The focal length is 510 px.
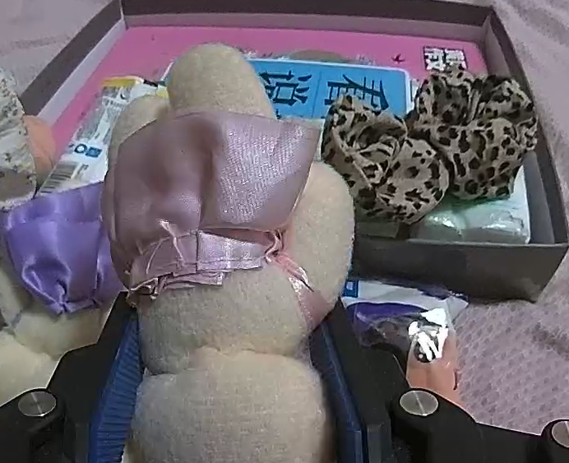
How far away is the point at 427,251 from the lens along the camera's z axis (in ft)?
0.652

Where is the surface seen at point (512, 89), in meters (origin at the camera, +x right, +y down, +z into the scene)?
(0.105, -0.061, 0.208)

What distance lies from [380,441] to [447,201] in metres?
0.153

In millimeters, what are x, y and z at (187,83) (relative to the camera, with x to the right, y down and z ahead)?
(-22, -33, 110)

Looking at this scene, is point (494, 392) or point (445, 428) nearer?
point (445, 428)

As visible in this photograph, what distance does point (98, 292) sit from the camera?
15.5cm

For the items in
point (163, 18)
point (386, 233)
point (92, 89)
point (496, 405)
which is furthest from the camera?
point (163, 18)

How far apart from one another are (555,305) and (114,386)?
19.8 cm

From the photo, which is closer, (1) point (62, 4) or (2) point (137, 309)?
(2) point (137, 309)

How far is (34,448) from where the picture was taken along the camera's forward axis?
6.9 cm

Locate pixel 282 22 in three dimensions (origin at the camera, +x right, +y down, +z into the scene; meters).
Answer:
(0.000, -0.160, 0.368)

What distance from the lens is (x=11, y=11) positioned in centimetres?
40.7

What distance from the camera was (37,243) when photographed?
15.2cm

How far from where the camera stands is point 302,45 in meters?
0.352

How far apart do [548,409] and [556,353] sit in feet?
0.085

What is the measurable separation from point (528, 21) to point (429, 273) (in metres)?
0.267

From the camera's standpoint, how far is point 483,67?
12.76 inches

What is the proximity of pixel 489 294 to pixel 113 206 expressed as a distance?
17.2cm

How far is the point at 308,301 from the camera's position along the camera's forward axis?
0.347ft

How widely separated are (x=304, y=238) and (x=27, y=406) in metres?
0.065

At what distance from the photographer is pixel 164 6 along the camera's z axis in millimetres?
373

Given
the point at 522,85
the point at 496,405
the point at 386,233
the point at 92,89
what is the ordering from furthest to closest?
the point at 92,89
the point at 522,85
the point at 386,233
the point at 496,405
